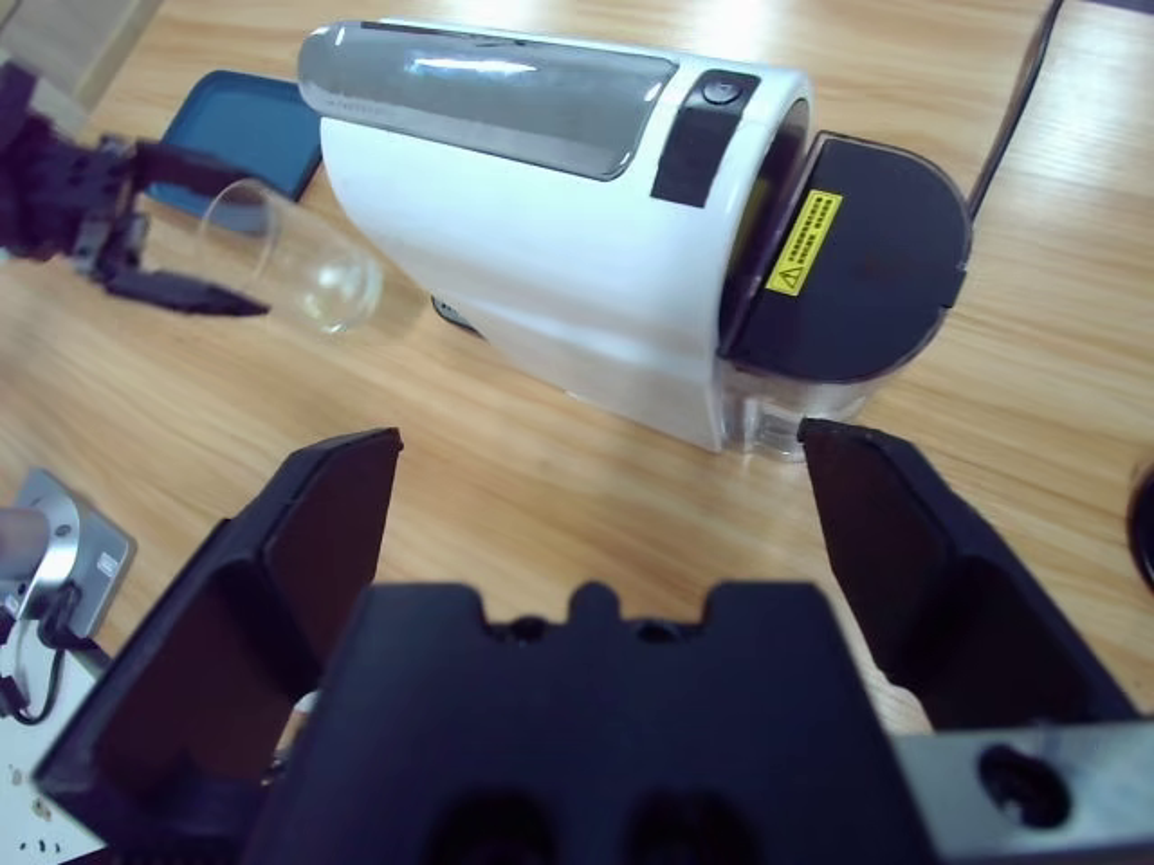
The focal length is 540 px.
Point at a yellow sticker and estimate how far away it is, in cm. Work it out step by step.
Position in the image: (806, 244)
Edges: (781, 293), (826, 193)
Apparent size = sqrt((826 - 781)**2 + (293 - 193)**2) = 110 px
True size ~ 4.6 cm
Distance from the camera = focal length * true size / apparent size = 540 * 4.6 / 110 = 22.6 cm
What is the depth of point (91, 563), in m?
0.48
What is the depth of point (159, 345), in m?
0.53
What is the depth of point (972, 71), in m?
0.38
